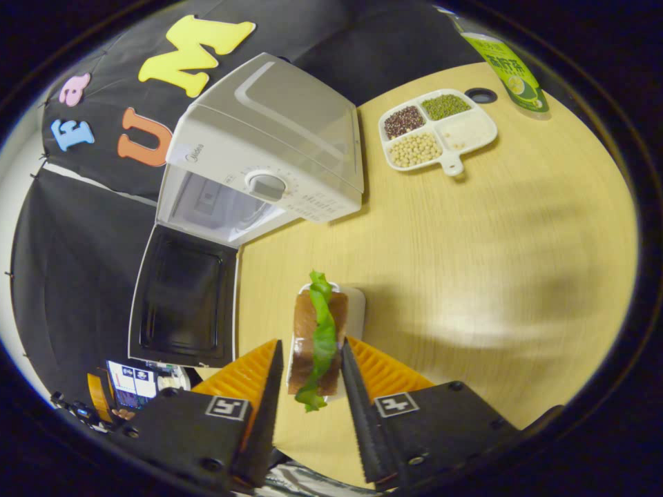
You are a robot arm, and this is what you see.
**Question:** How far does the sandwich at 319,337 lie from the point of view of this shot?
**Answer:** roughly 11.6 cm

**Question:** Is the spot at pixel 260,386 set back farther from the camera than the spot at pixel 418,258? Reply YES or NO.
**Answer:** NO

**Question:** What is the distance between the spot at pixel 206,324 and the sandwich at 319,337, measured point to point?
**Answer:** roughly 42.2 cm

